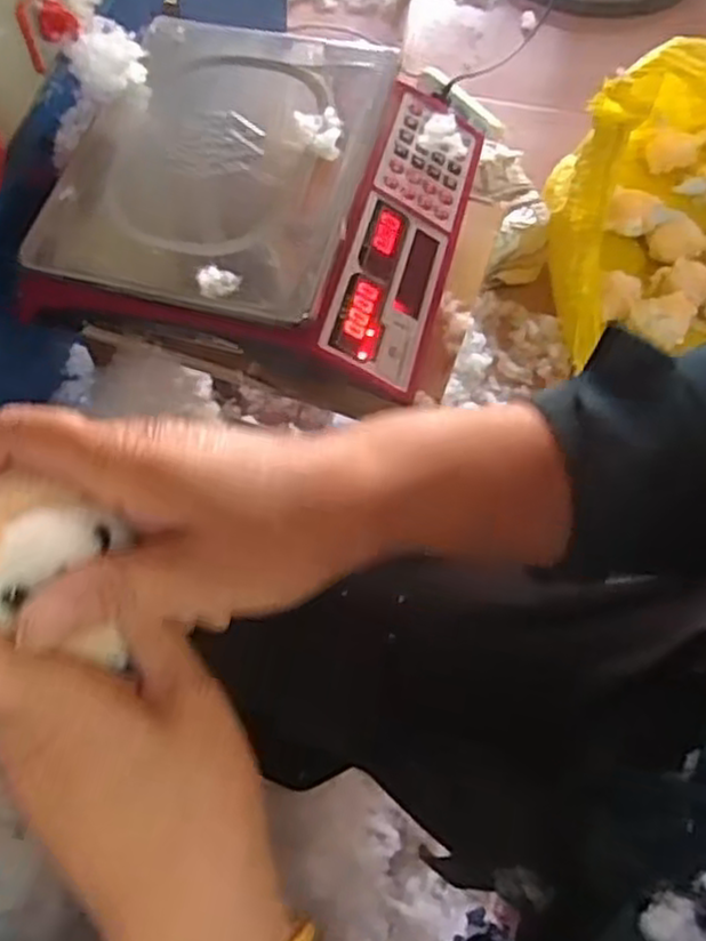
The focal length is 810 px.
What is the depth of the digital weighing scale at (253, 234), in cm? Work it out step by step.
Endpoints: (67, 155), (456, 249)
True span ≈ 33.0 cm
Span in the image = √((456 - 67)² + (249 - 155)²) = 400 px
Depth = focal length · true span / span in the image = 810 · 33.0 / 400 = 66.8 cm
